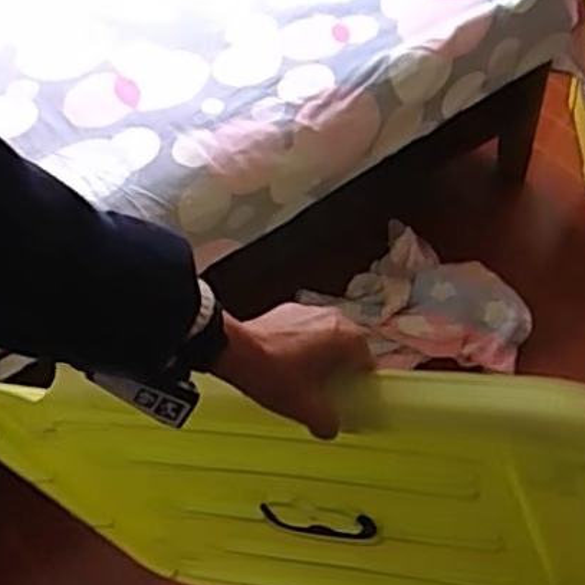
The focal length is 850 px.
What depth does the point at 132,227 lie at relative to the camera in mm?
465

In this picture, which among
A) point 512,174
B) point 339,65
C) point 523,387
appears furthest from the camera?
point 512,174

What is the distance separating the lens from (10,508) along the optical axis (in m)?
1.28

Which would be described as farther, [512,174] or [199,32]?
[512,174]

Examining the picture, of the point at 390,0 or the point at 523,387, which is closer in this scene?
the point at 523,387

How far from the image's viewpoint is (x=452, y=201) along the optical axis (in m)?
1.68

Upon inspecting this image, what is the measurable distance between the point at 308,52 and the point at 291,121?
140 mm

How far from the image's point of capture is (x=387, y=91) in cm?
135.1

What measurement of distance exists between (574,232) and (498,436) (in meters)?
1.18

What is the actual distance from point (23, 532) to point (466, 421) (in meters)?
0.95

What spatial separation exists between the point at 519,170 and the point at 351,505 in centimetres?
104.3

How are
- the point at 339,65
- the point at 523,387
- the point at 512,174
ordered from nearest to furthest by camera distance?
1. the point at 523,387
2. the point at 339,65
3. the point at 512,174

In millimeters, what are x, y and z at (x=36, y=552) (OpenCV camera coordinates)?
(-394, 400, 1262)

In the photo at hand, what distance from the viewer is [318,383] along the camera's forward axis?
53.3 centimetres

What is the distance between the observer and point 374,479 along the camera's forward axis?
0.69 meters

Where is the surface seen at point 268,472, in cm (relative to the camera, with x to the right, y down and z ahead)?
(-2.2, 16.2, 74.7)

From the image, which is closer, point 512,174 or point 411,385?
point 411,385

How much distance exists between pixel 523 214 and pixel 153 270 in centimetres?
130.4

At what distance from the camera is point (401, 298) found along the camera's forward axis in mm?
1457

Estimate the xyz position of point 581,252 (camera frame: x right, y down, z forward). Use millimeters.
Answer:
(544, -70, 1615)

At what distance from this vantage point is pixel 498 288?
142.5cm

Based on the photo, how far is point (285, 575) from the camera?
0.95 meters

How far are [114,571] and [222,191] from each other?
0.59 m
